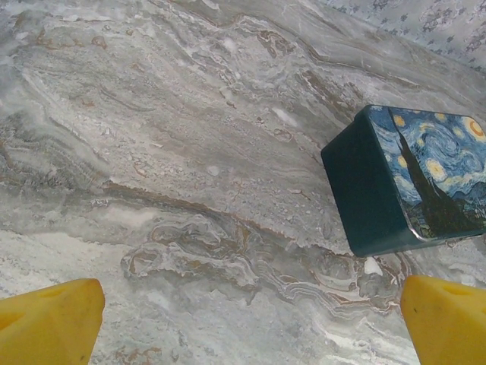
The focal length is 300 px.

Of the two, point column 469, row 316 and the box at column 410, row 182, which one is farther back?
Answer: the box at column 410, row 182
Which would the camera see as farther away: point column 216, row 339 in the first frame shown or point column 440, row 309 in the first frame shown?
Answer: point column 216, row 339 in the first frame shown
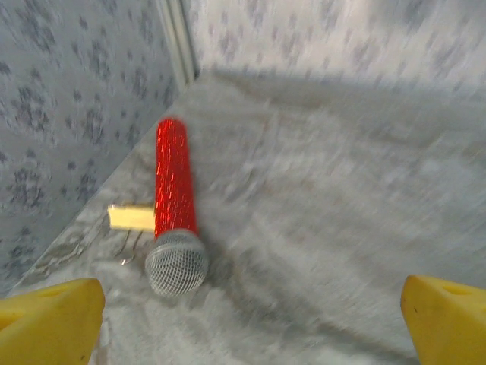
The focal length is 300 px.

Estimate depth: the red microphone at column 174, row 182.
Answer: approx. 30.3cm
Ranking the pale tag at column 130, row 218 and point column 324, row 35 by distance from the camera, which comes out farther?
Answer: point column 324, row 35
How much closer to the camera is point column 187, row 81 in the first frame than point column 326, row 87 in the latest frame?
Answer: 16.9cm
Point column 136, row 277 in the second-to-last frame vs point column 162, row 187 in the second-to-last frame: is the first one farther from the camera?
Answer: no
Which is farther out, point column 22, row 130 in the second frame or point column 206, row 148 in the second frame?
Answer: point column 206, row 148 in the second frame
